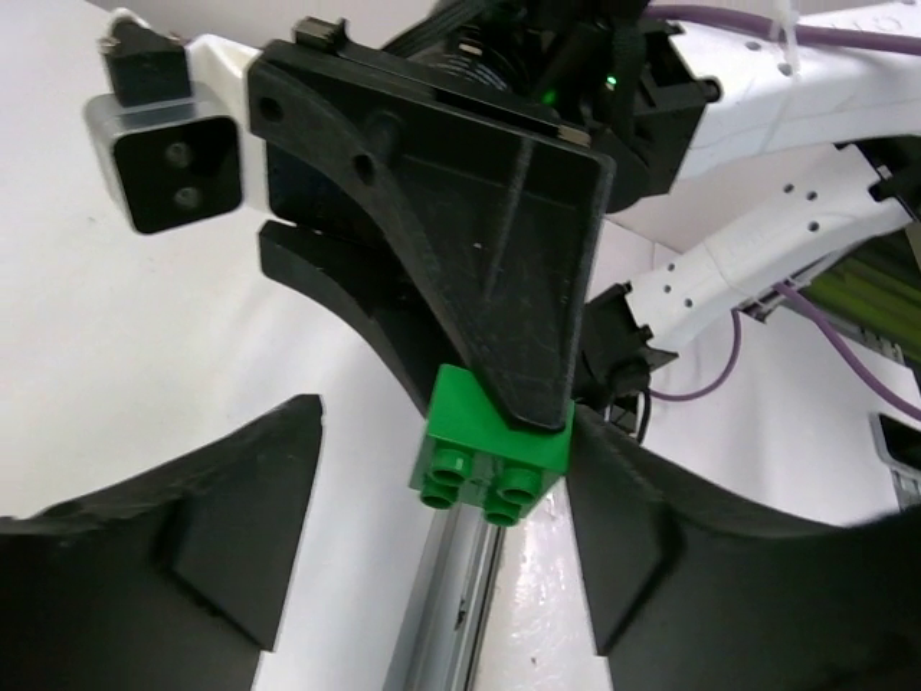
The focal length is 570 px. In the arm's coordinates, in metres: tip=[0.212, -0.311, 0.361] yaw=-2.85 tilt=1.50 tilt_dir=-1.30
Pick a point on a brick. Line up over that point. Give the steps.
Brick: at (490, 449)
Where the gripper would land: (437, 413)
Error right in the image ≈ 0.005 m
Error up in the image ≈ -0.020 m
Image right, in the arm's axes = (cos(yaw), sin(yaw)) = (cos(-2.85), sin(-2.85)) = (-0.958, -0.287)
Image up, in the arm's axes = (-sin(yaw), cos(yaw)) = (0.287, -0.958)
Move = error right × image right + error up × image up = 0.005 × (-0.958, -0.287) + (-0.020) × (0.287, -0.958) = (-0.011, 0.018) m
Target = tip + move = (0.212, -0.311) + (-0.011, 0.018) = (0.201, -0.293) m
Length of the move = √((-0.011)² + 0.018²) = 0.021 m
Lined up to begin with (within 0.02 m)? 0.021 ≥ 0.02, so no
